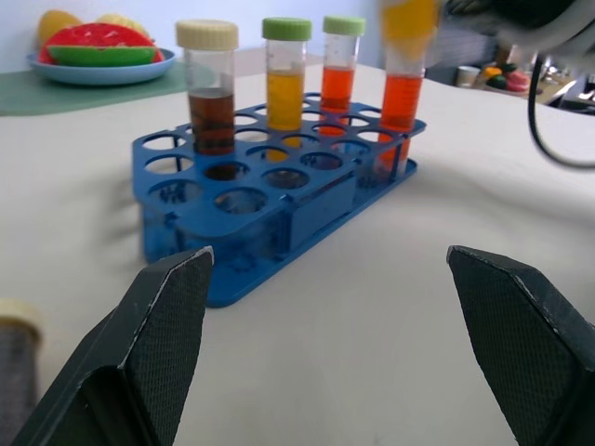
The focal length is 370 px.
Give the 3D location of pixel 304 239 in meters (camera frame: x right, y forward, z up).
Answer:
(0.004, 0.234, -0.010)

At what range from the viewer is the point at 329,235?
251 mm

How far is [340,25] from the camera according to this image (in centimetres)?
29.6

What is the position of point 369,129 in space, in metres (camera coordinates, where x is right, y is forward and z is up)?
(0.059, 0.304, 0.078)

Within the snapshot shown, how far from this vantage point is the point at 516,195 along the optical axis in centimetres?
31.4

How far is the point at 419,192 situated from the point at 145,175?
0.215m

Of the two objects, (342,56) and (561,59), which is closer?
(561,59)

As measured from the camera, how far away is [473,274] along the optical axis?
0.090 m

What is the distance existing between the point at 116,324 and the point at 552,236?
29.3cm

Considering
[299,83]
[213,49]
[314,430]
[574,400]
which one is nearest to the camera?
[574,400]

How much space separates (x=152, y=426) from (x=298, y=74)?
0.838 feet

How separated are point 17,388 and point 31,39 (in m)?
0.623

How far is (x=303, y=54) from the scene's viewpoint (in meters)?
0.265

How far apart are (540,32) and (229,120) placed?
0.616ft

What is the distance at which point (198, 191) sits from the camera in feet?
0.672

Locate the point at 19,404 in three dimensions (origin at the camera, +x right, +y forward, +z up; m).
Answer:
(-0.092, 0.119, -0.060)

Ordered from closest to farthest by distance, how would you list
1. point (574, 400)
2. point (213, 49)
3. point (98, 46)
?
point (574, 400), point (213, 49), point (98, 46)

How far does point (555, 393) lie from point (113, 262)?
21.6 centimetres

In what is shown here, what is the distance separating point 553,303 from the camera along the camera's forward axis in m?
0.068

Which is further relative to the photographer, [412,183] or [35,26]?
[35,26]

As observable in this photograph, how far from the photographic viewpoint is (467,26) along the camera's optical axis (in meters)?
0.218

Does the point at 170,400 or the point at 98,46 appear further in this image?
the point at 98,46

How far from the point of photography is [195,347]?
3.40 inches
